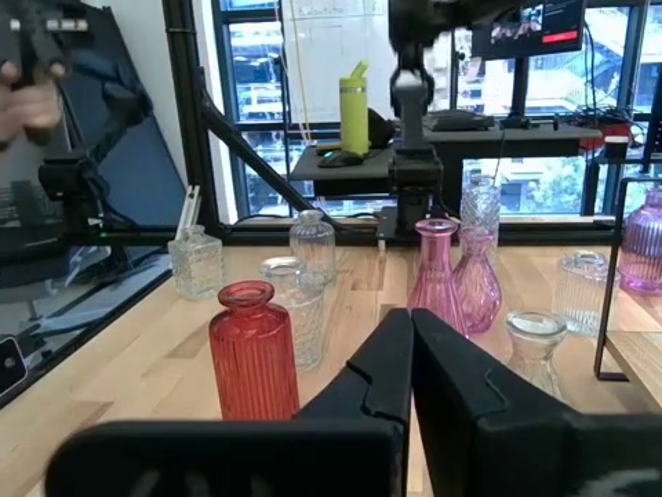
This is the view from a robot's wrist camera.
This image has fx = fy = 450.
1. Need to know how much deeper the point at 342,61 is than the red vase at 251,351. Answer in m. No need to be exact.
2.8 metres
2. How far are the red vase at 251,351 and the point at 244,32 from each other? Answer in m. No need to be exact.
3.6 metres
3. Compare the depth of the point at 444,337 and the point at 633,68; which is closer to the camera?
the point at 444,337
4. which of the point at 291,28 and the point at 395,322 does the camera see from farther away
the point at 291,28
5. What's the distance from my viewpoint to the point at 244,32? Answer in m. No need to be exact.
3.4 metres
